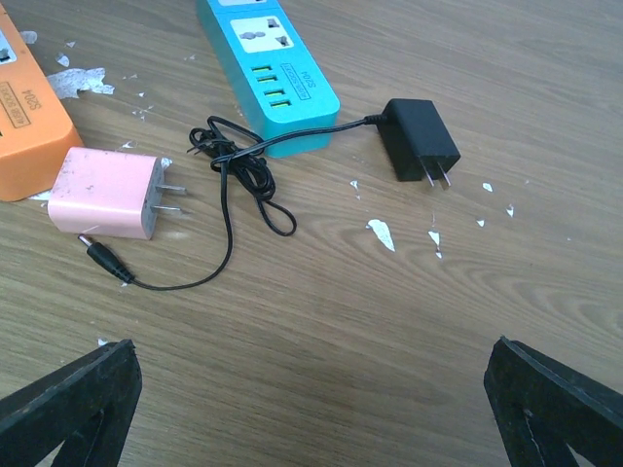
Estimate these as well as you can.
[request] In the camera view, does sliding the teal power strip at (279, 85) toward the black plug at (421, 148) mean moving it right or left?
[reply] right
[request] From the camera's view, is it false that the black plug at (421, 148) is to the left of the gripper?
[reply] yes
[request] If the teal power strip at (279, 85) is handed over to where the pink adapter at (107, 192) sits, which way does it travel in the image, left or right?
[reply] left
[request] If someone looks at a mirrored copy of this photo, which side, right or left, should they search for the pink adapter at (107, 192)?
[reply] right
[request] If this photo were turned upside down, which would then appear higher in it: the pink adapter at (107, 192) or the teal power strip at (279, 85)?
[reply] the pink adapter
